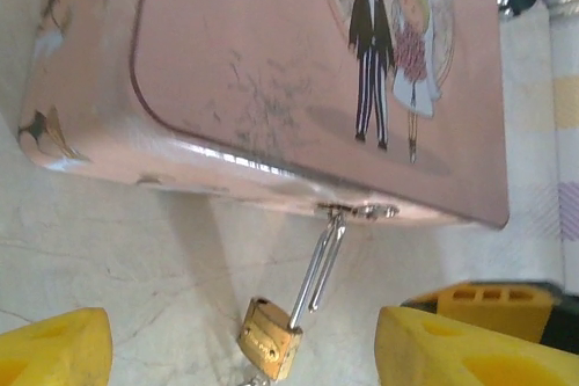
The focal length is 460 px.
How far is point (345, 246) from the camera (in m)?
0.292
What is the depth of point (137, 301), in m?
0.191
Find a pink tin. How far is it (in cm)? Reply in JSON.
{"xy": [283, 45], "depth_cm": 14.0}
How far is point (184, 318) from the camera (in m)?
0.206
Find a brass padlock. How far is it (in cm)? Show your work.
Location: (266, 339)
Edges: (259, 367), (280, 308)
Size in pixels = √((280 − 259)² + (367 − 308)²) = 63 px
True size ≈ 3.0 cm
Depth = focal length × true size / size in pixels = 460 × 3.0 / 63 = 21.9 cm
